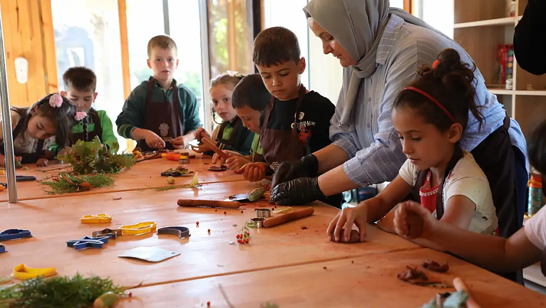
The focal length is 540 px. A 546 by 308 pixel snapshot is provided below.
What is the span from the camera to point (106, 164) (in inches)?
108

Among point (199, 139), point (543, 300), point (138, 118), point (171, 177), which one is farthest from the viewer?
point (138, 118)

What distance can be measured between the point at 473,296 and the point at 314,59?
15.5 ft

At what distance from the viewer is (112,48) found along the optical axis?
18.8 feet

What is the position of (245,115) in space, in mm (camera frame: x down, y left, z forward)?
(-198, 143, 2764)

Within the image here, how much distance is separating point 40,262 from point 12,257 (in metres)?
0.10

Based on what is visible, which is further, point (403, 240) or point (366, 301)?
point (403, 240)

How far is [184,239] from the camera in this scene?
4.69ft

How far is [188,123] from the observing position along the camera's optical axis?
4.38 m

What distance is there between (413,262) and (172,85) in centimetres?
344

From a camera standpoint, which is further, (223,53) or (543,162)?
(223,53)

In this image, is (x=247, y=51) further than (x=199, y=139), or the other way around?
(x=247, y=51)

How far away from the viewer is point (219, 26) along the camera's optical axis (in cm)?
565

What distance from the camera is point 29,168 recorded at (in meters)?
2.97

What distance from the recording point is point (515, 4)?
303cm

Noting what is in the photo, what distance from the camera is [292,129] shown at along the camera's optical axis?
7.91 ft

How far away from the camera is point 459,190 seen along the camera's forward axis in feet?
4.64

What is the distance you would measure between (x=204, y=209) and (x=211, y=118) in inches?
159

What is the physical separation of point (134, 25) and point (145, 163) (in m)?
3.09

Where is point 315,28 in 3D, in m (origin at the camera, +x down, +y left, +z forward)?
(-0.46, -0.16, 1.99)

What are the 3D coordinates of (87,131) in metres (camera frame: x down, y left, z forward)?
(-0.15, 1.22, 3.54)

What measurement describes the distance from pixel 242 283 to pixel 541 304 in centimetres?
55

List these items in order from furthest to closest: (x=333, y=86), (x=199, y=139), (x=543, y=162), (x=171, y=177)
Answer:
1. (x=333, y=86)
2. (x=199, y=139)
3. (x=171, y=177)
4. (x=543, y=162)
